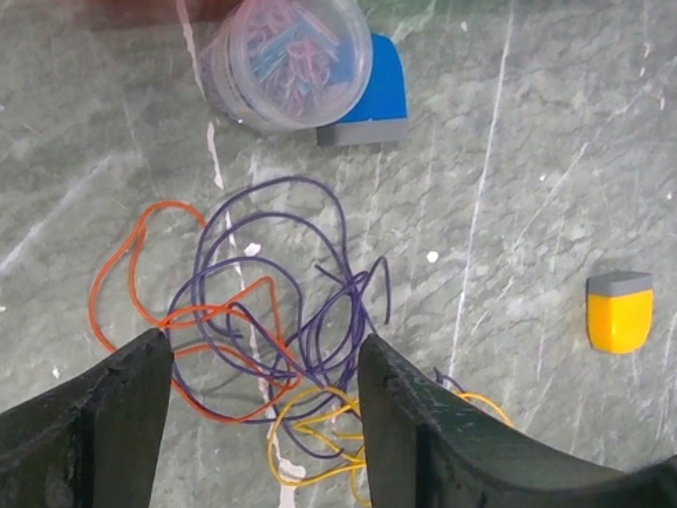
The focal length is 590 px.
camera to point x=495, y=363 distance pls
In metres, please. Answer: Approx. 0.383 metres.
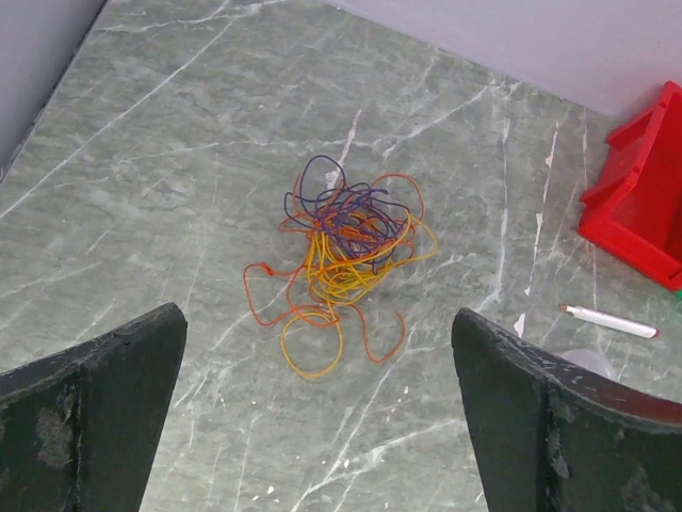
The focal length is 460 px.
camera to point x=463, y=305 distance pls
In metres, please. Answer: Approx. 0.454 metres.
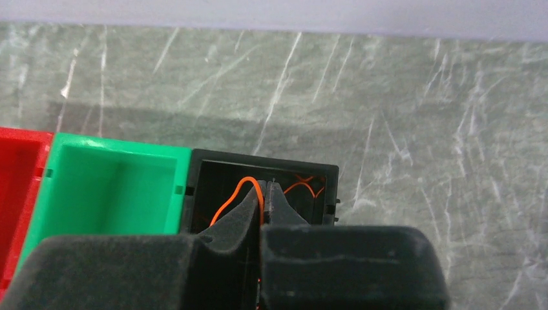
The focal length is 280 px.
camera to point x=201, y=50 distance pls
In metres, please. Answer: Approx. 0.335 metres.
